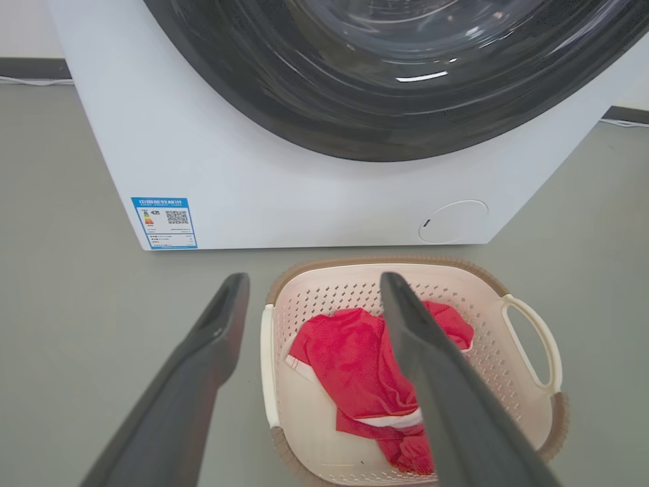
Of the pair pixel [233, 456] and pixel [161, 241], the one farther out is pixel [161, 241].
The real-world distance between pixel [388, 454] and pixel [67, 454] is approximately 36.5cm.
Pixel [272, 243] has a depth from the camera of 53.2cm.
Relative to the camera, pixel [503, 38] sits at a depth of 31.2cm.
